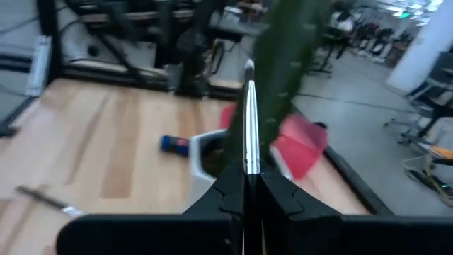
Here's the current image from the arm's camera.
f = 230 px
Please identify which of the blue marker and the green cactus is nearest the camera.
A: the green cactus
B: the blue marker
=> A
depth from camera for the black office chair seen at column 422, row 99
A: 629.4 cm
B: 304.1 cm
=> B
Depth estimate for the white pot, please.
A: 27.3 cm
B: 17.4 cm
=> A
